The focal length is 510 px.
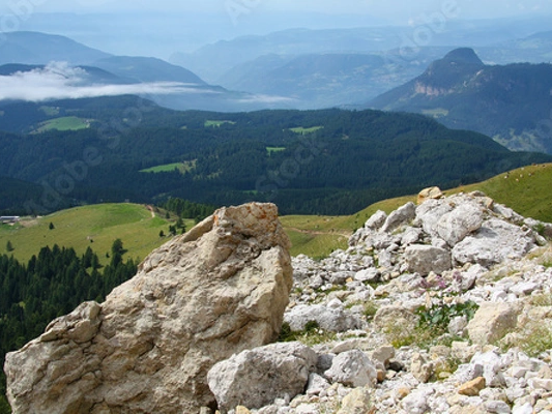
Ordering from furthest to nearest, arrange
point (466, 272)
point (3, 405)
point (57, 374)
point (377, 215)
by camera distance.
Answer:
1. point (3, 405)
2. point (377, 215)
3. point (466, 272)
4. point (57, 374)

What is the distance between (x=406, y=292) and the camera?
25714 mm

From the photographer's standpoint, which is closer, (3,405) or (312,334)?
(312,334)

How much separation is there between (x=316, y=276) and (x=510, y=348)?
19.9 meters

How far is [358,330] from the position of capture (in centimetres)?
1982

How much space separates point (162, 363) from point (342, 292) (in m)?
12.2

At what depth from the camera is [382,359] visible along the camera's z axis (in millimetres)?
14745

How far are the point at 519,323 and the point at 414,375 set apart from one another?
344cm

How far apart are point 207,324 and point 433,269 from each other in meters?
15.2

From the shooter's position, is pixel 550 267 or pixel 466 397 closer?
pixel 466 397

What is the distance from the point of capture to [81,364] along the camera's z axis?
717 inches

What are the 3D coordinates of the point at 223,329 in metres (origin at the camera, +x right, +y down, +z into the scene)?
(-1.90, 4.42, 18.45)

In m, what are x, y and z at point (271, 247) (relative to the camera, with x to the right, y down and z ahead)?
(-0.17, 1.70, 21.31)

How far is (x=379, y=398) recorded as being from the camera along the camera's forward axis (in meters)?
12.6

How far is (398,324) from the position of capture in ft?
62.6

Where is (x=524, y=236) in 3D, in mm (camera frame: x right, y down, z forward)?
(14463, 1725, 30038)

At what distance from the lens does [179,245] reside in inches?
855

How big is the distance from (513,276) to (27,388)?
18.6m

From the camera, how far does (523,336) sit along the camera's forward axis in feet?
43.3

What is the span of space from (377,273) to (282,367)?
1671 cm

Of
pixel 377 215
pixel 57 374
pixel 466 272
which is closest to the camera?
pixel 57 374

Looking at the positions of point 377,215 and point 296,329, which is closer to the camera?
point 296,329

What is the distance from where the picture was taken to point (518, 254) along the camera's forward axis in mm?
27662
